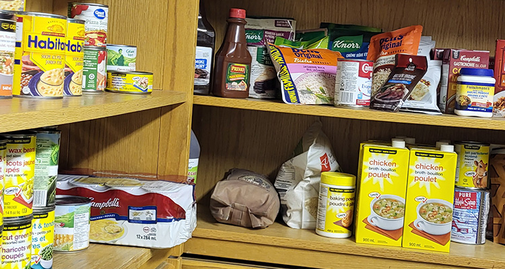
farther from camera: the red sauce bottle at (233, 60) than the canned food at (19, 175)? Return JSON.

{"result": true}

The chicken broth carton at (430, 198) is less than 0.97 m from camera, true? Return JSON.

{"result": false}

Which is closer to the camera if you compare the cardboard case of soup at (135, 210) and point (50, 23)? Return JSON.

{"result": "point (50, 23)"}

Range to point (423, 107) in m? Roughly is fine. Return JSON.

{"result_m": 1.7}

